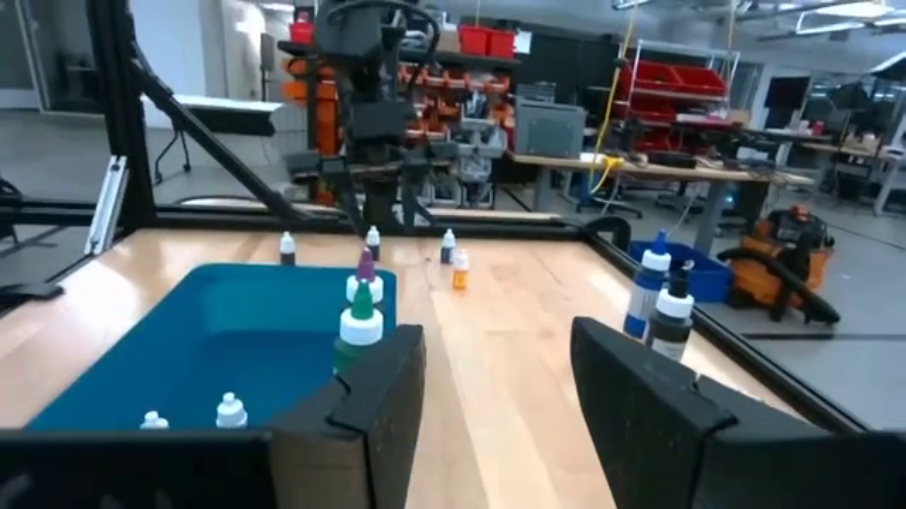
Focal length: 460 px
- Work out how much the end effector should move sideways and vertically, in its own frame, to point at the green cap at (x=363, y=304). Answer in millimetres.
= left by 69 / down by 77
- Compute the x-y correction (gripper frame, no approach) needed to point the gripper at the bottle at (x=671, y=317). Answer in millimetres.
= right by 170 / down by 124
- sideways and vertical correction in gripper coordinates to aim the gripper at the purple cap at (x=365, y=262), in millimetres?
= left by 75 / down by 65
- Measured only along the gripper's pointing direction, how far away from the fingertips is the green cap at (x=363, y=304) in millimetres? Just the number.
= 170
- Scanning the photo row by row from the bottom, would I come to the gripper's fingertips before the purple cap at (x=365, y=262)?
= yes
